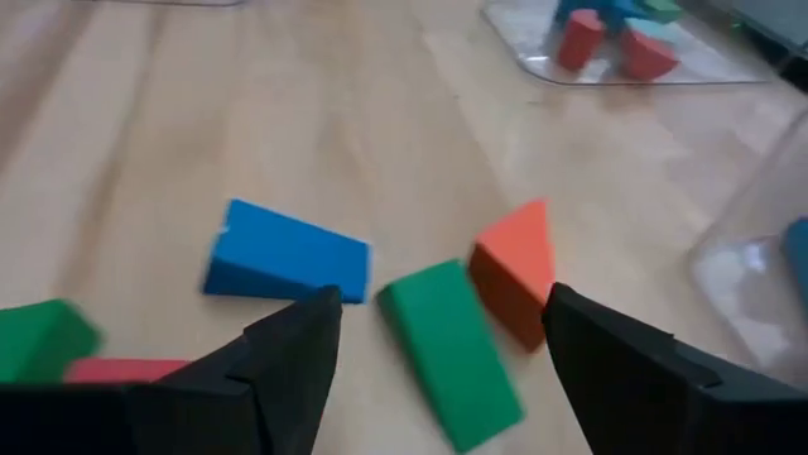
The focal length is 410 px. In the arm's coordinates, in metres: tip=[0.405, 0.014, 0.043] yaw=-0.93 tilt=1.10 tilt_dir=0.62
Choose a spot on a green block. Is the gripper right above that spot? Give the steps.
Green block: at (448, 348)
Where the gripper would land: (433, 357)
Gap right in the picture ≈ 0.005 m
Gap up in the picture ≈ 0.004 m
Picture right, in the arm's axes = (cos(yaw), sin(yaw)) = (cos(-0.93), sin(-0.93)) = (0.598, -0.802)
Picture up, in the arm's axes = (-sin(yaw), cos(yaw)) = (0.802, 0.598)
Move = gap right · picture right + gap up · picture up = 0.005 · (0.598, -0.802) + 0.004 · (0.802, 0.598) = (0.006, -0.002) m
Target = tip + move = (0.405, 0.014) + (0.006, -0.002) = (0.411, 0.012) m
Length of the move = √(0.006² + (-0.002)²) = 0.006 m
Lined up (within 0.02 m)? 0.006 < 0.02, so yes
